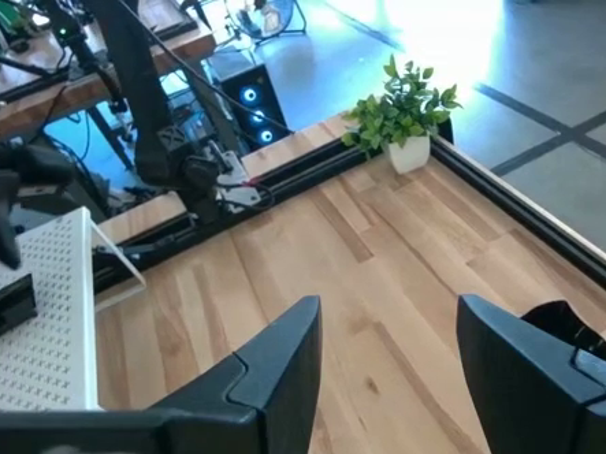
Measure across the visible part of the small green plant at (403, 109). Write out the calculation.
Physical size: about 14.8 cm
Edges: (373, 150), (432, 71)
Size in the image = sqrt((432 - 373)^2 + (150 - 71)^2) = 99 px
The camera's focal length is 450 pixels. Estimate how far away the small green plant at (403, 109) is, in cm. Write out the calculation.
Distance from the camera = focal length * physical size / size in the image = 450 * 14.8 / 99 = 67.3 cm
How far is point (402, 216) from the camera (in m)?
0.652
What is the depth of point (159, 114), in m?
0.601
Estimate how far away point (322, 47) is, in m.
3.429
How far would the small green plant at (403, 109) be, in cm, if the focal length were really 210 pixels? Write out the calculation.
Distance from the camera = focal length * physical size / size in the image = 210 * 14.8 / 99 = 31.4 cm
